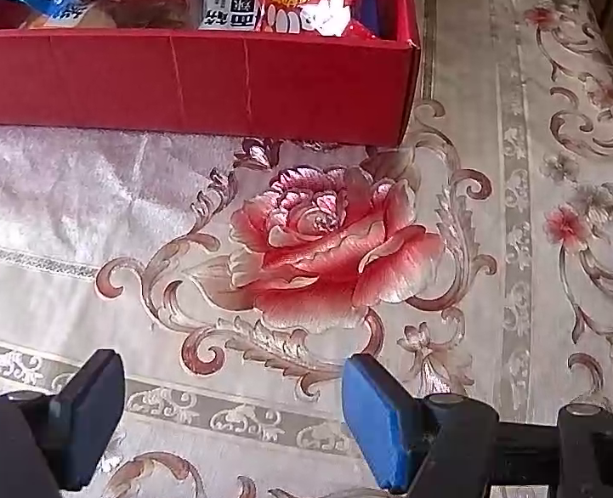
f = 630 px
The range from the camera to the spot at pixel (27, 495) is 66 mm.
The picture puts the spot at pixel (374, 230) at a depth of 299 mm.
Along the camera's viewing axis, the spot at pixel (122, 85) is 302 mm out.
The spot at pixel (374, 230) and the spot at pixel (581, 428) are 217 mm apart.
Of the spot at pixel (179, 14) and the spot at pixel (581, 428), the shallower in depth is the spot at pixel (581, 428).
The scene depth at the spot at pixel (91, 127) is 328 mm.
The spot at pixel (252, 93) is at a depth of 302 mm.
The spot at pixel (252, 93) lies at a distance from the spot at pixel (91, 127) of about 95 mm.
